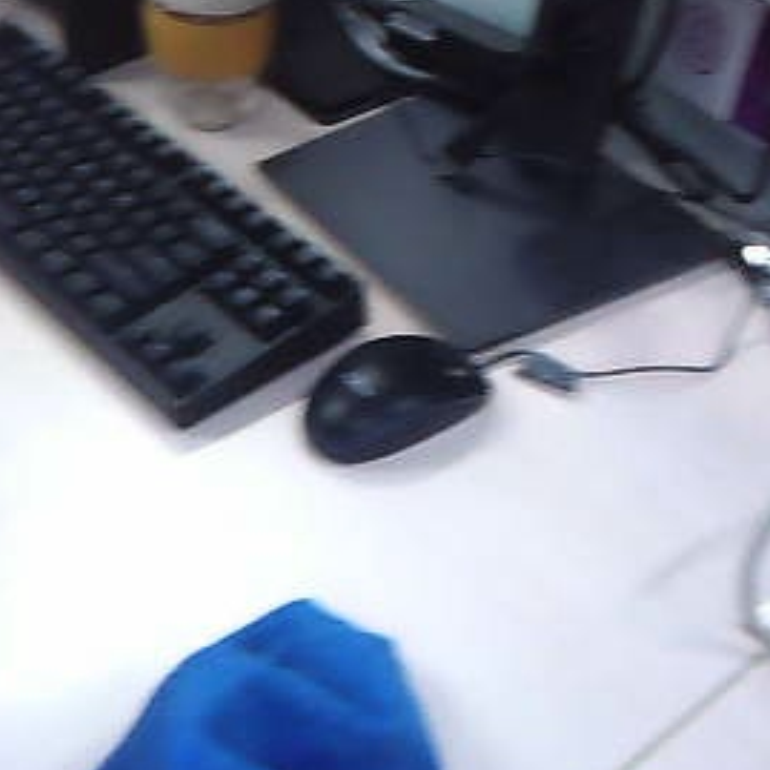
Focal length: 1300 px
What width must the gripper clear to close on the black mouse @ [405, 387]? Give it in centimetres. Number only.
5.9
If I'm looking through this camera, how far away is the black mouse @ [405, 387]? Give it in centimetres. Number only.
67.9
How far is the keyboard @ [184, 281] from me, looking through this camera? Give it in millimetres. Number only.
725
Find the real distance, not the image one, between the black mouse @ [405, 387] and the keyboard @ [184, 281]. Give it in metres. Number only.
0.144
